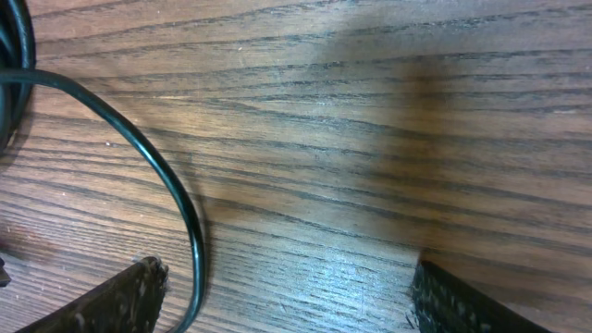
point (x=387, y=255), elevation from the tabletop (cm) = 0.0
